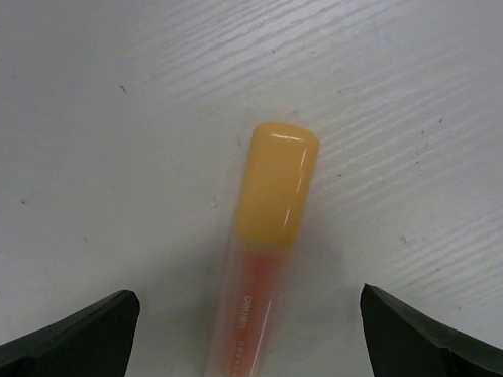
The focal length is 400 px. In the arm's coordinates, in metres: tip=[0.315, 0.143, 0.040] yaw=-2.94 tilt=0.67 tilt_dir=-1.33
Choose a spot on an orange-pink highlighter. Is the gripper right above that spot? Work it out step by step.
Orange-pink highlighter: at (259, 274)
Going straight down, the gripper lands at: (249, 292)
Gap right in the image ≈ 0.004 m
Gap up in the image ≈ 0.007 m
Image right, in the arm's axes = (cos(yaw), sin(yaw)) = (cos(-2.94), sin(-2.94)) = (-0.980, -0.200)
Image up, in the arm's axes = (-sin(yaw), cos(yaw)) = (0.200, -0.980)
Move = gap right * image right + gap up * image up = 0.004 * (-0.980, -0.200) + 0.007 * (0.200, -0.980) = (-0.003, -0.008) m
Target = tip + move = (0.315, 0.143) + (-0.003, -0.008) = (0.312, 0.135) m
Length of the move = sqrt((-0.003)^2 + (-0.008)^2) = 0.009 m
Lined up (within 0.02 m)? 0.009 < 0.02, so yes
